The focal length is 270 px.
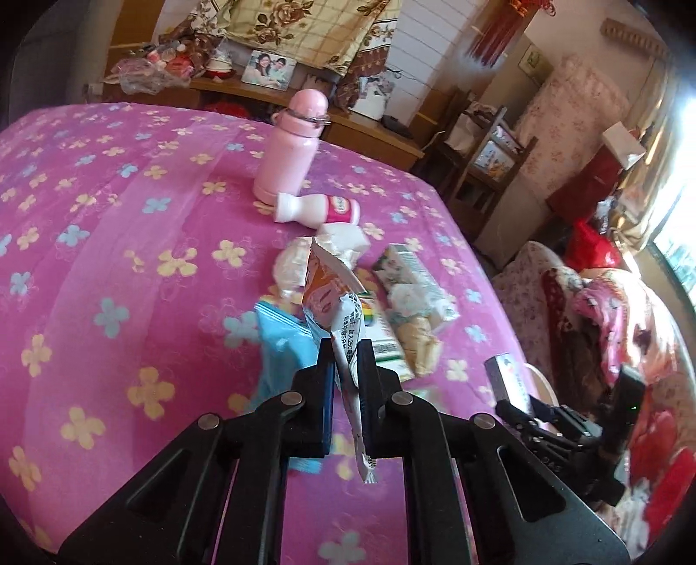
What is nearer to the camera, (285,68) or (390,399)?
(390,399)

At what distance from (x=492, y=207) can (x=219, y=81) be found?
5.549ft

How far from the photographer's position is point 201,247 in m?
0.26

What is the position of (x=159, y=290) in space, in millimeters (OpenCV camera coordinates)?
(-173, 7, 207)

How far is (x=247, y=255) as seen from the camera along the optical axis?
11.16 inches

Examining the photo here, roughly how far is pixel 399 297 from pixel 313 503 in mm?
214

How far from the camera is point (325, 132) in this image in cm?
120.9

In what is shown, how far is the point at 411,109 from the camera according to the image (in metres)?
1.42

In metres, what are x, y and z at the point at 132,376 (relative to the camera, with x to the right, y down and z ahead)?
(-0.166, 0.072, 0.151)

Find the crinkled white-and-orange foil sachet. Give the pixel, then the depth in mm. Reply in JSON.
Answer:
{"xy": [335, 300], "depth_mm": 115}

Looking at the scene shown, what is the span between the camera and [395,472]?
7.49 inches

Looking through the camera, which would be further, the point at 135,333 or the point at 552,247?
the point at 552,247

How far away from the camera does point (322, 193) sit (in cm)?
44.4

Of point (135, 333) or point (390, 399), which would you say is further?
point (135, 333)

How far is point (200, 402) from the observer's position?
0.17 metres

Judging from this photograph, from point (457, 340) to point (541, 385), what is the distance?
438 mm

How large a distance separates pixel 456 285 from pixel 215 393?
1.307 ft

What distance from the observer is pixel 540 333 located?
77.5 cm
